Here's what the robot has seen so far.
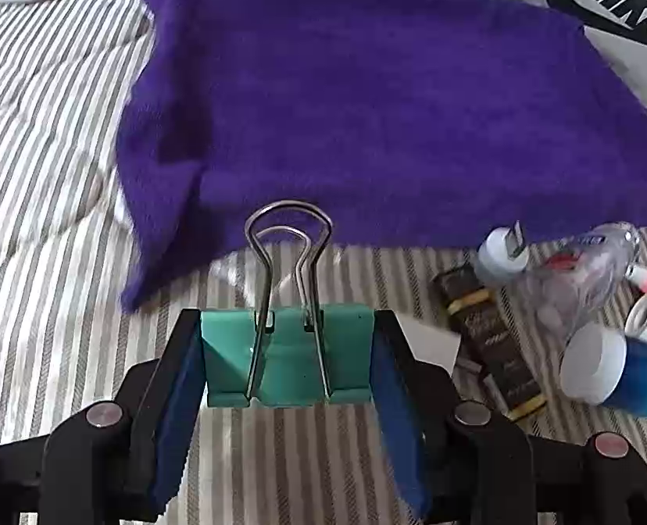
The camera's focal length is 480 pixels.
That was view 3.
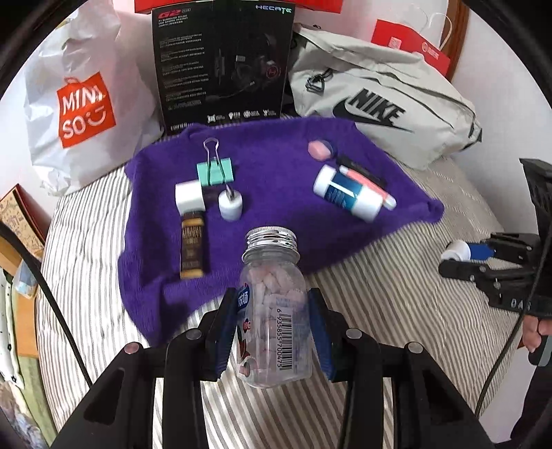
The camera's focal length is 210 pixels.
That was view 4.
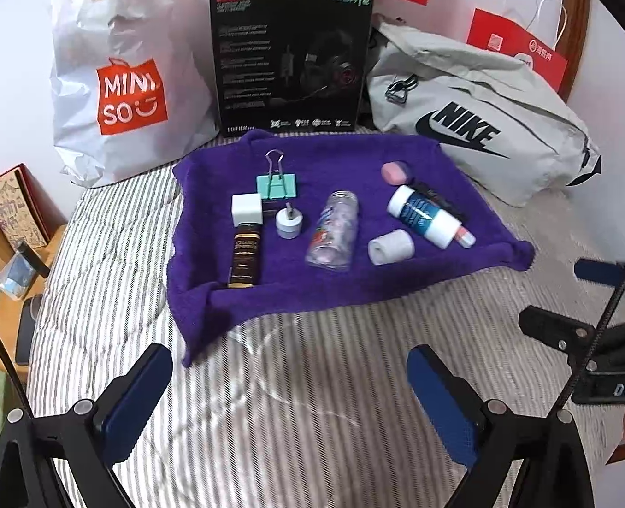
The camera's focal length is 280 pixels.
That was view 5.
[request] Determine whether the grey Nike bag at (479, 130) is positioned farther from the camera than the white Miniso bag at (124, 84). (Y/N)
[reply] Y.
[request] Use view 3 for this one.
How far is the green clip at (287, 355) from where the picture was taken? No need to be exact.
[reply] About 11 cm.
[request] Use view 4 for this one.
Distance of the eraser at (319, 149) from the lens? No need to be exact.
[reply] Looks like 27 cm.
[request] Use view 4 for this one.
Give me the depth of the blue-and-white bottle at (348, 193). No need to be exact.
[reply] Close to 21 cm.
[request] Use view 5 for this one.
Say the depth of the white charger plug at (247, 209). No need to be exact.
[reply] Its depth is about 26 cm.
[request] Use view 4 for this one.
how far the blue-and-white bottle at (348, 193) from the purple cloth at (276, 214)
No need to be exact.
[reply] 8 cm or so.
